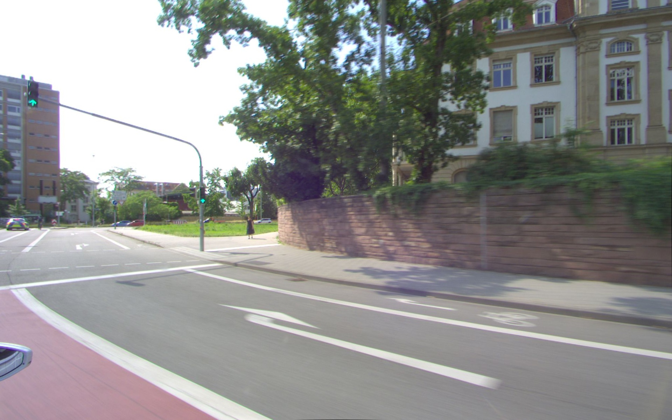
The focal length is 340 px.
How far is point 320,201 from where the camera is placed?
15771 millimetres

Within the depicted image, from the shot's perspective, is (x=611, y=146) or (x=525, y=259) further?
(x=611, y=146)

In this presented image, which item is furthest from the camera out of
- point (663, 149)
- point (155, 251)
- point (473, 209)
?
point (663, 149)

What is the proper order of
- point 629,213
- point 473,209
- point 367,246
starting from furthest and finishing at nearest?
1. point 367,246
2. point 473,209
3. point 629,213

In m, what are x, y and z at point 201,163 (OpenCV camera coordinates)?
(-6.86, -2.58, 17.49)

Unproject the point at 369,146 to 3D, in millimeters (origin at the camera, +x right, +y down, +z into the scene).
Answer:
(1190, -2399, 12297)

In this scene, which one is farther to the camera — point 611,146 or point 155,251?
point 611,146

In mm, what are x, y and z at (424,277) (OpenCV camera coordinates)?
(2338, 1554, 9124)

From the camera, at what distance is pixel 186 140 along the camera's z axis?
16.7m

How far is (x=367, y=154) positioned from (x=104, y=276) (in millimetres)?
9079

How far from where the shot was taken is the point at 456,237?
34.1 feet

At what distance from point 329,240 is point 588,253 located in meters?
9.46

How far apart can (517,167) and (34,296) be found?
11.8 meters

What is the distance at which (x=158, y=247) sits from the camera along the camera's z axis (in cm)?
1921

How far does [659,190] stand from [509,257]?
3416 mm

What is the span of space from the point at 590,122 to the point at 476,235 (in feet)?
15.8

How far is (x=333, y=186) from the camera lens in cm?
4821

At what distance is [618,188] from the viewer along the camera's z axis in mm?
7973

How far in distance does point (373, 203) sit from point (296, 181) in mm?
5355

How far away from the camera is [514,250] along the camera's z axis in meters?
9.35

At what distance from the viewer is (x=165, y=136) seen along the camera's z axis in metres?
15.8

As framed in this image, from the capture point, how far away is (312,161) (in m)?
17.8
